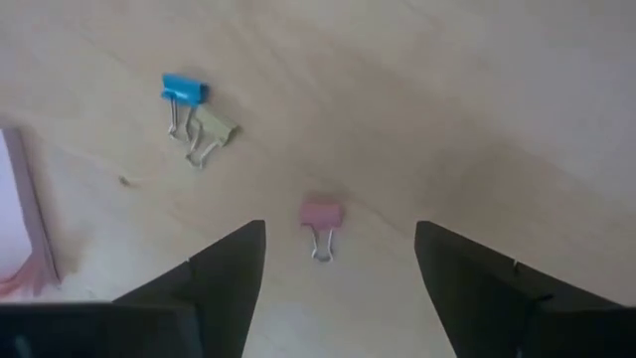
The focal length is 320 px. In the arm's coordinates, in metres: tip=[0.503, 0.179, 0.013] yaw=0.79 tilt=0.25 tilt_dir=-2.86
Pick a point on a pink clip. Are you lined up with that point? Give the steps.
Pink clip: pixel (320, 216)
Going straight down, the gripper lands at: (352, 219)
Offset right in the image ≈ -0.012 m
Offset up in the image ≈ 0.001 m
Image right, in the arm's axes = (cos(yaw), sin(yaw)) = (cos(0.79), sin(0.79)) = (0.704, 0.710)
Image up, in the arm's axes = (-sin(yaw), cos(yaw)) = (-0.710, 0.704)
Move = offset right × image right + offset up × image up = -0.012 × (0.704, 0.710) + 0.001 × (-0.710, 0.704) = (-0.009, -0.008) m
New position = tip + move = (0.503, 0.179) + (-0.009, -0.008) = (0.494, 0.171) m
Length of the move = √((-0.009)² + (-0.008)²) = 0.012 m
Lined up (within 0.02 m)? 0.012 < 0.02, so yes
